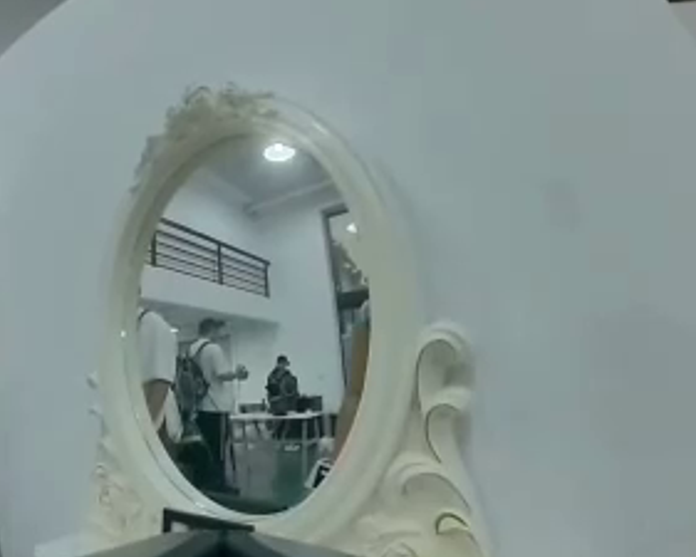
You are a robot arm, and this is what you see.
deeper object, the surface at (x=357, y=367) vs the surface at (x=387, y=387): surface at (x=357, y=367)
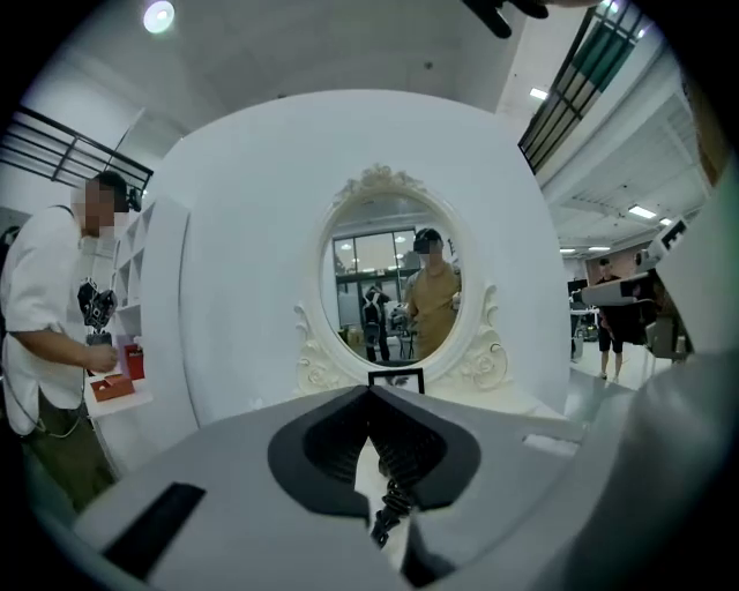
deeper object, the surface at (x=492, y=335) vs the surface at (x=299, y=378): surface at (x=299, y=378)
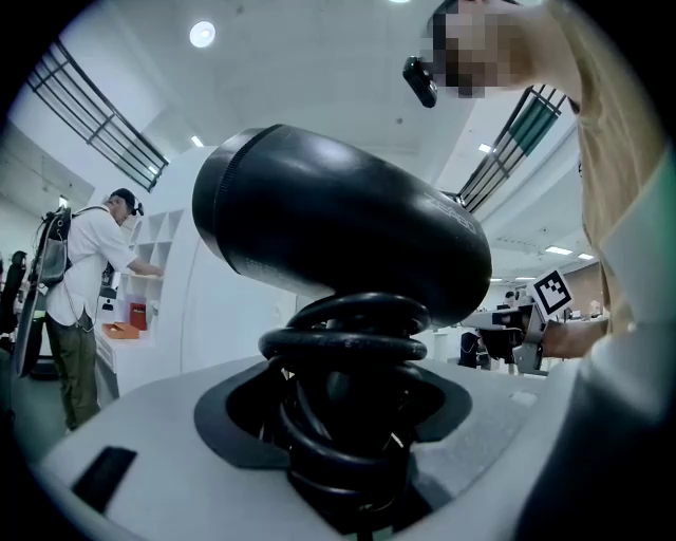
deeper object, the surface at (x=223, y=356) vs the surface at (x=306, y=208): surface at (x=223, y=356)
